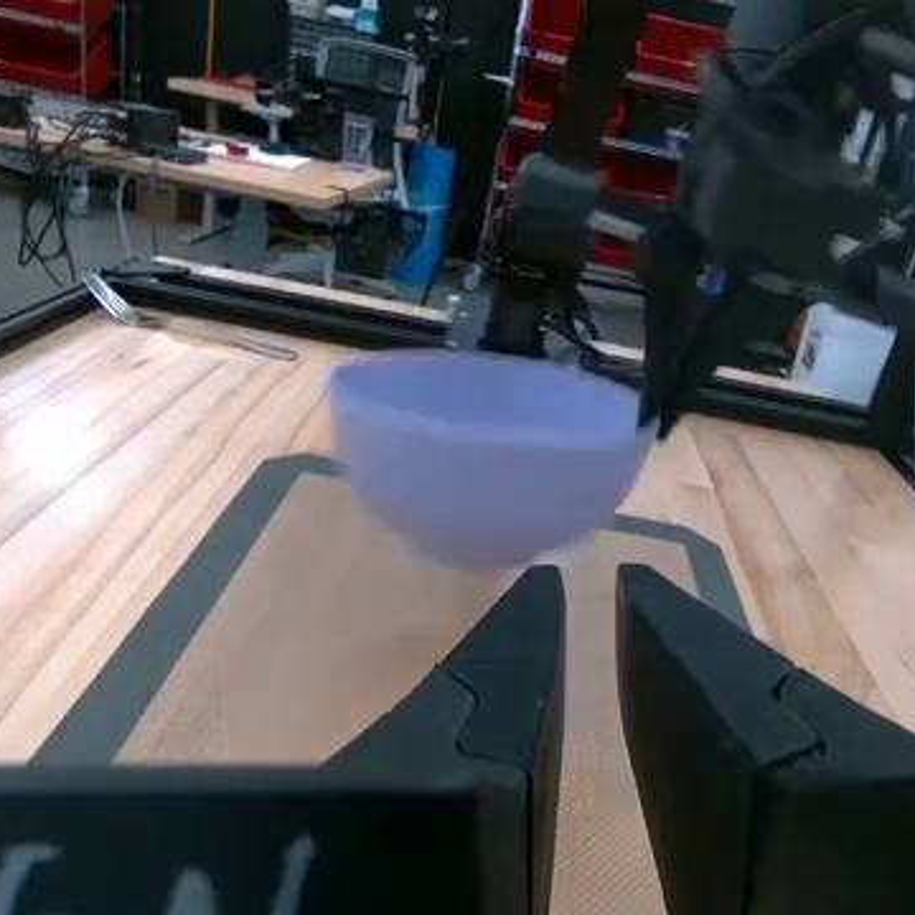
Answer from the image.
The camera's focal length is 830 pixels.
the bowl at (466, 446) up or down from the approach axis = down
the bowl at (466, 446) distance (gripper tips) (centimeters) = 20.5
